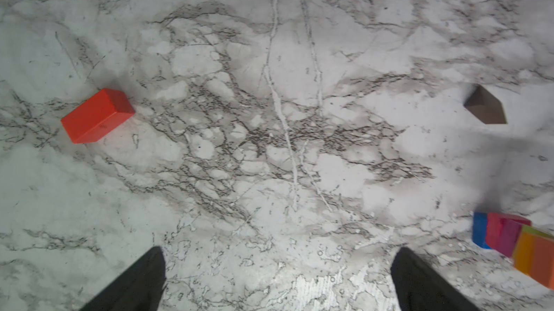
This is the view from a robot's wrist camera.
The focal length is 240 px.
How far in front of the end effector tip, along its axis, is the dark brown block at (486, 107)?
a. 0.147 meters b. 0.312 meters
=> a. 0.147 meters
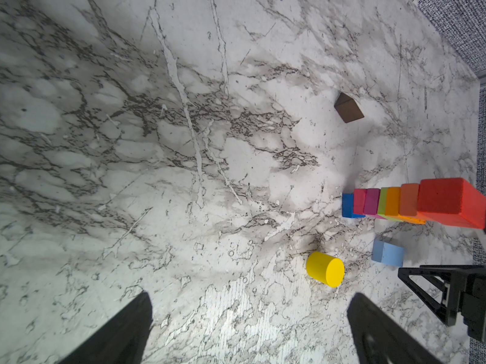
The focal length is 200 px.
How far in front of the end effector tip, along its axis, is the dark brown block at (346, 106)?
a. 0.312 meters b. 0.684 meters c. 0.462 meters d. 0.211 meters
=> d. 0.211 meters
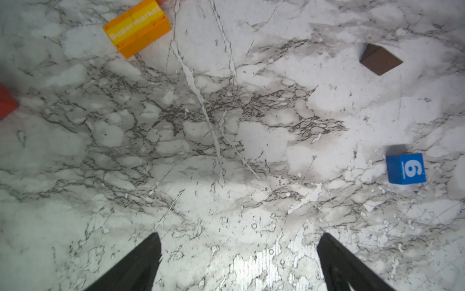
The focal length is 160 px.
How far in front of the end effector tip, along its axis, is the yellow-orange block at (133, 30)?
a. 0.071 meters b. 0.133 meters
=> b. 0.133 meters
